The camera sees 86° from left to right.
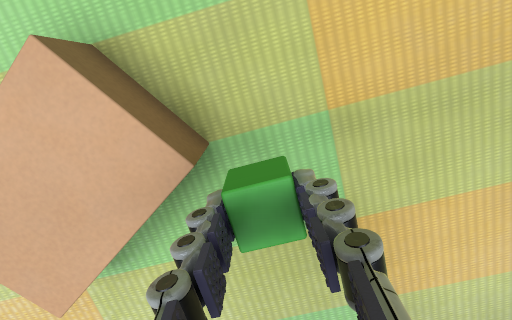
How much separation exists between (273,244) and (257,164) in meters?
0.048

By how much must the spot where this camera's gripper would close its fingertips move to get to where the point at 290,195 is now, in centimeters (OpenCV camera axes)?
(1.3, -1.0, -0.8)

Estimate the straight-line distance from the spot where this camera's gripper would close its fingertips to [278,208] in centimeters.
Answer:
0.9

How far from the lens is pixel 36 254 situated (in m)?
0.252

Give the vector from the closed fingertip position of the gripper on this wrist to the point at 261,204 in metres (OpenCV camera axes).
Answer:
(-0.002, -0.005, -0.006)

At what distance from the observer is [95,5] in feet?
0.846

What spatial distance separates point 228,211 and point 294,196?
1.38 inches

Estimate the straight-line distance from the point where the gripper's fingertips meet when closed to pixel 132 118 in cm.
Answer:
13.5

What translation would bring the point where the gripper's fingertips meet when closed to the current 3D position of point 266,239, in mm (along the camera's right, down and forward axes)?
(1, 15, 0)

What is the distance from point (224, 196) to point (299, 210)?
3.9cm

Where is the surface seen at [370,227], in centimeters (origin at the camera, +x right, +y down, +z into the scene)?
(13.7, 8.1, 32.8)

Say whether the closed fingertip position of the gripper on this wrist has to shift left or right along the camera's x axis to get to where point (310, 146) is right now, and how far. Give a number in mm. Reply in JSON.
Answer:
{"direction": "right", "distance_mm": 55}

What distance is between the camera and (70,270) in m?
0.258

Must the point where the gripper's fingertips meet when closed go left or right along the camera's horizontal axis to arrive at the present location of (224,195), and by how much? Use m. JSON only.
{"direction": "left", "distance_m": 0.021}

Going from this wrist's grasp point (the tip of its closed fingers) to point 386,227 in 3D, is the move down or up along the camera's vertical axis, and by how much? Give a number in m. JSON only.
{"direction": "down", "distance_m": 0.053}

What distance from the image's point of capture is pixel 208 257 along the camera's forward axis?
0.105 meters

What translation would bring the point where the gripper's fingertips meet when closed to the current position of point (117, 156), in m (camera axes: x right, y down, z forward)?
(-0.117, -0.031, 0.076)

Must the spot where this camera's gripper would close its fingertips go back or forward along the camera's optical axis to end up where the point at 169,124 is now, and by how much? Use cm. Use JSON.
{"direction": "forward", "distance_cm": 10.8}

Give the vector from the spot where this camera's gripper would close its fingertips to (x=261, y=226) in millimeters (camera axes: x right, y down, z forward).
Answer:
(-2, 7, -2)

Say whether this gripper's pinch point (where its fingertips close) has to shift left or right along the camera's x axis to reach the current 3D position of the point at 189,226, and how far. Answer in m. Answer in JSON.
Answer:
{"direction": "left", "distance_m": 0.037}
